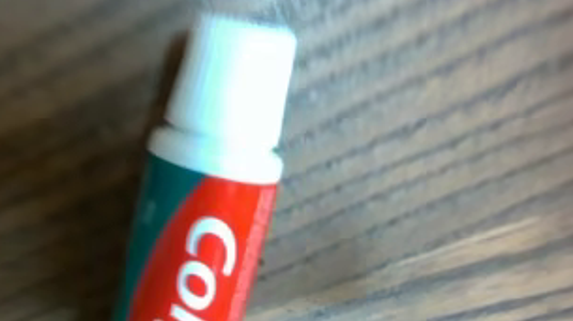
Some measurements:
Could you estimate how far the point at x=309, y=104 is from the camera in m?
0.115 metres
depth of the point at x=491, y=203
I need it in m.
0.126 metres
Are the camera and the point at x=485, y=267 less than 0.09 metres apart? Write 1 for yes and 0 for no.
0
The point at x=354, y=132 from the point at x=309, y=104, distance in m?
0.010 metres
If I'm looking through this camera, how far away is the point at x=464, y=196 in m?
0.125 metres
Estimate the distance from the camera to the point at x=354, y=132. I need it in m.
0.117 metres
